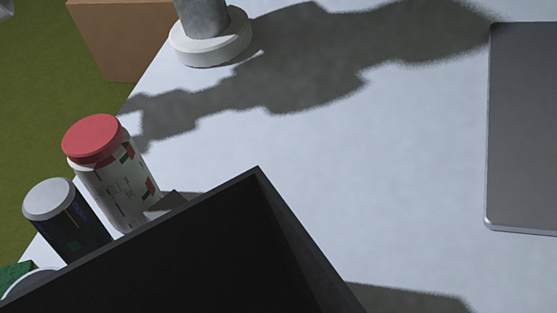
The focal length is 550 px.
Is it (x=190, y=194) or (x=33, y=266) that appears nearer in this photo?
(x=33, y=266)

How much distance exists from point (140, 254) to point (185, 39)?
0.490 metres

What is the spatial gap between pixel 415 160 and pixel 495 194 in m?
0.101

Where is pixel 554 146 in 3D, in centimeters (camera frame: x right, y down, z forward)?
(30.1, -1.1, 60.1)

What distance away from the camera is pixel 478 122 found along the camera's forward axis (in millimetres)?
662

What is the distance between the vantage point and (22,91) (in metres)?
2.307

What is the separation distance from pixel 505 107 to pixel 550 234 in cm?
17.7

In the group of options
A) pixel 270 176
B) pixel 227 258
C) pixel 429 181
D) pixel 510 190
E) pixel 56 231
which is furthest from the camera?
pixel 270 176

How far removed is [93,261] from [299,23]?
575 mm

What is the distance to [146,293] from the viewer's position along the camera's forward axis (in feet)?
1.535

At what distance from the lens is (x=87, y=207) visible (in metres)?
0.547

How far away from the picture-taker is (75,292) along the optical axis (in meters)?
0.428

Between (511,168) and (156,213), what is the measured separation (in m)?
0.385

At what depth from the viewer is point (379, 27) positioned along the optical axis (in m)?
0.834

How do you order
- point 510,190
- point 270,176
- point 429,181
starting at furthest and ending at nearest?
point 270,176 → point 429,181 → point 510,190

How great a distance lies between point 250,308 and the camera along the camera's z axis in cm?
54.9

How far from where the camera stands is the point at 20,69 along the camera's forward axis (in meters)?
2.433

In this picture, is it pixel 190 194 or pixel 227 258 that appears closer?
pixel 227 258

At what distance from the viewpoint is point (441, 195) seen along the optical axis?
0.600m

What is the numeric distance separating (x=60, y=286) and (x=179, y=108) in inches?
16.29

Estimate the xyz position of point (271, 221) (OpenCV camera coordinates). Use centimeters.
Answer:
(-0.6, 5.7, 48.5)

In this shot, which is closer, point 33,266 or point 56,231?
point 56,231

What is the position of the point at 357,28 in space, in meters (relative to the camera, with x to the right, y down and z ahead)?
(0.120, -0.195, 0.842)
